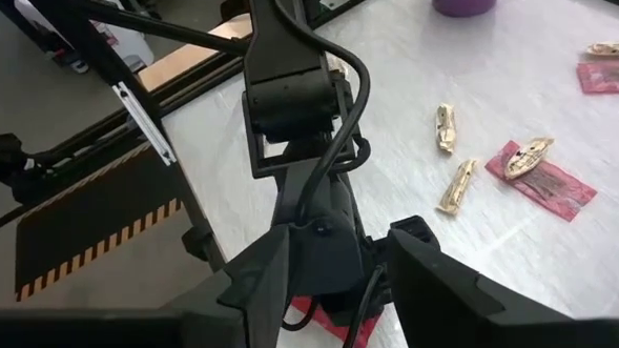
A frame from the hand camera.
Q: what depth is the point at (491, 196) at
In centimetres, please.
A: The point at (491, 196) sits about 42.5 centimetres away.
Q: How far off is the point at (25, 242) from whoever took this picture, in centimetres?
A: Around 172.5 centimetres.
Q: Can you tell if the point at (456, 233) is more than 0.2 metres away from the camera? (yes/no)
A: yes
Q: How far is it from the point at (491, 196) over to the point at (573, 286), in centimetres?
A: About 12.6 centimetres, straight-line.
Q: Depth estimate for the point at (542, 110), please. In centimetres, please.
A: Close to 47.3 centimetres.
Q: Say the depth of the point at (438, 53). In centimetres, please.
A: Around 57.6 centimetres.
